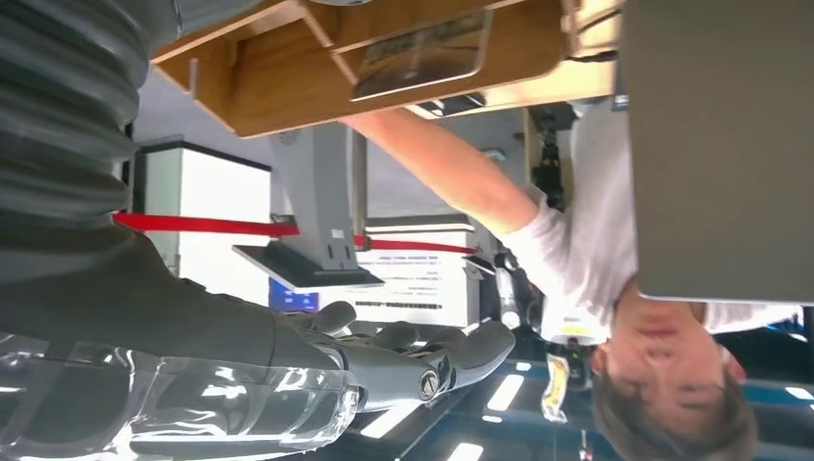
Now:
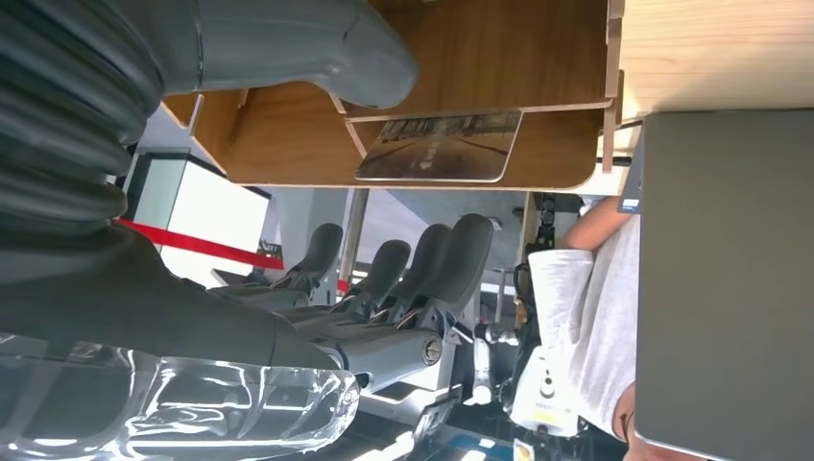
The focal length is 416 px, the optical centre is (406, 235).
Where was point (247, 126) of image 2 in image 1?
[242, 81]
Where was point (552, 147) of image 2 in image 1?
[523, 39]
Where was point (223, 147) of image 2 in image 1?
[225, 106]
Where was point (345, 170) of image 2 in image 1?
[341, 102]
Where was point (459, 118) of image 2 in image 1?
[434, 28]
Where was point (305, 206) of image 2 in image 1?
[308, 172]
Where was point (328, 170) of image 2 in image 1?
[326, 105]
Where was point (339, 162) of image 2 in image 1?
[334, 96]
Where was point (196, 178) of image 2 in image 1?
[196, 163]
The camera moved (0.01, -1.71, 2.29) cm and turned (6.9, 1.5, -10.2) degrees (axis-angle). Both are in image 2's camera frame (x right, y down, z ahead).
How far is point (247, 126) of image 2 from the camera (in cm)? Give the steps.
Match in image 1: (242, 81)
Lens distortion: small
Corrected for the turn = (242, 81) rotated by (-6.9, -1.5, 10.2) degrees = (261, 108)
Shift in y = 108 - 126 = -18 px
Pixels from centre = 108 - 235 = -127 px
Depth = (focal length × move down - pixels from centre × move ahead) / shift = (416 × (-1.71) - (-127) × 2.29) / (-18) = (-711.36 - (-290.83)) / (-18) = -420.53 / (-18) = 23.4 cm
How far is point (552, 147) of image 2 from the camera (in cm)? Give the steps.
Match in image 1: (523, 39)
Lens distortion: small
Corrected for the turn = (523, 39) rotated by (-6.9, -1.5, 10.2) degrees = (533, 119)
Shift in y = 119 - 147 = -28 px
Pixels from centre = 119 - 235 = -116 px
Depth = (focal length × move down - pixels from centre × move ahead) / shift = (416 × (-1.71) - (-116) × 2.29) / (-28) = (-711.36 - (-265.64)) / (-28) = -445.72 / (-28) = 15.9 cm
